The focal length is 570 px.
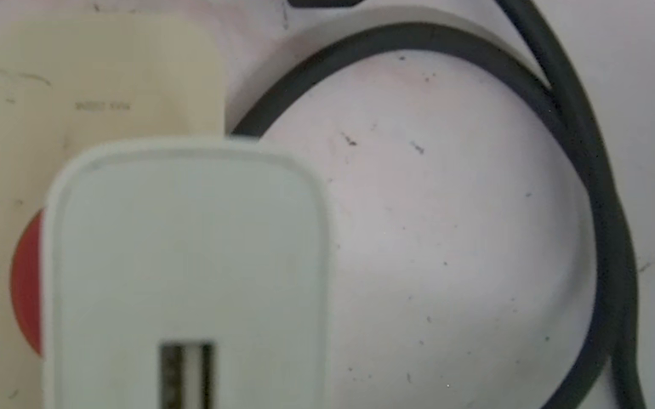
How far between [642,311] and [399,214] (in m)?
0.101

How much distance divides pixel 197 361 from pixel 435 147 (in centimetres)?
13.9

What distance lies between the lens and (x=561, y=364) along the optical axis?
217 mm

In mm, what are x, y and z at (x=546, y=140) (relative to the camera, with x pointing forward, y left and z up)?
(205, -61, 18)

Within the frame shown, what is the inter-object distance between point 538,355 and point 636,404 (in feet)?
0.135

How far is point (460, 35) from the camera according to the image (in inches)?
6.99

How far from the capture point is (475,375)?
7.85 inches

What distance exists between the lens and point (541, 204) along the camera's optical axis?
20.6cm

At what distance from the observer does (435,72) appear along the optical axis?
0.183m

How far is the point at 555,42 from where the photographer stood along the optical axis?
0.623 feet

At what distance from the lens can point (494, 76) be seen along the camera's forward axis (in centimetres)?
18.8

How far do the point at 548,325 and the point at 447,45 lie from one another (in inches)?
3.66

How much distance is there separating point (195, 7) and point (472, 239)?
4.16 inches

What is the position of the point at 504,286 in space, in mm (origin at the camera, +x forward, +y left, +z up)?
(202, -50, -25)

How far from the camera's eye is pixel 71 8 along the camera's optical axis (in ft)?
0.425

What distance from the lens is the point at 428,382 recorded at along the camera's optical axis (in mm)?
191

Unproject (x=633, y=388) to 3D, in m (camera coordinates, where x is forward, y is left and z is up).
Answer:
(0.226, -0.094, -0.058)
